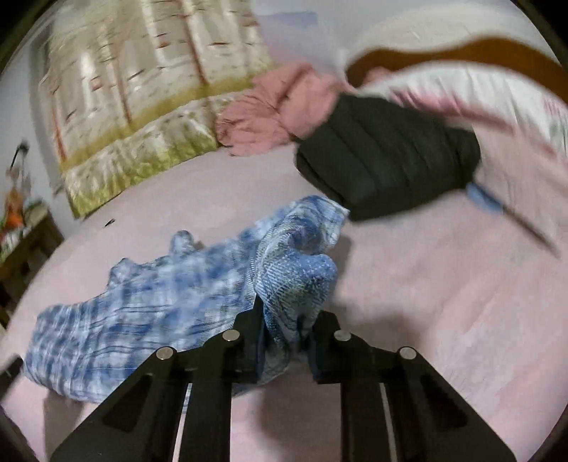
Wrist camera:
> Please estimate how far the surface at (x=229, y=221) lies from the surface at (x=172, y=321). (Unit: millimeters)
about 248 millimeters
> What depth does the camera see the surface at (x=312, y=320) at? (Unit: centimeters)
about 8.8 centimeters
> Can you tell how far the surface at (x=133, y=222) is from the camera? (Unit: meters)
about 0.581 meters
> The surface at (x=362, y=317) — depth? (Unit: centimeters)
about 17.5 centimeters
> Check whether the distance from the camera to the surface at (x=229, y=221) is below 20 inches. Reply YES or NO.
YES
